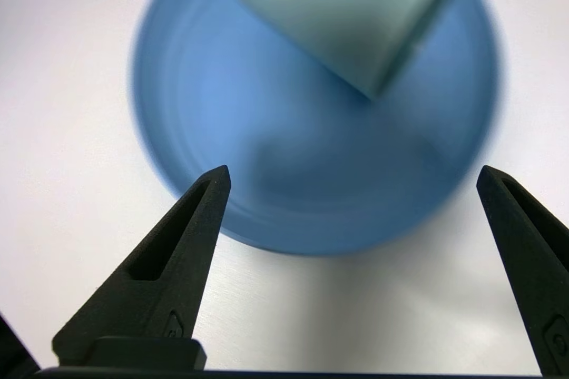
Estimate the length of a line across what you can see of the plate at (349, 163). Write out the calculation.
Actual span ≈ 18.9 cm
Opposite edges: (139, 127), (489, 127)
Span in pixels = 489 − 139 = 350 px
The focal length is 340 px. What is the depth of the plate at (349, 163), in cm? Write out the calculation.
Distance = focal length × actual span / span in pixels = 340 × 18.9 / 350 = 18.4 cm
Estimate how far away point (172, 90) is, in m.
0.201
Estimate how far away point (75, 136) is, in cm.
21.0
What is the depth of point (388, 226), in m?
0.183
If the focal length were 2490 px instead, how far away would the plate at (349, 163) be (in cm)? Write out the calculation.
Distance = focal length × actual span / span in pixels = 2490 × 18.9 / 350 = 134.5 cm
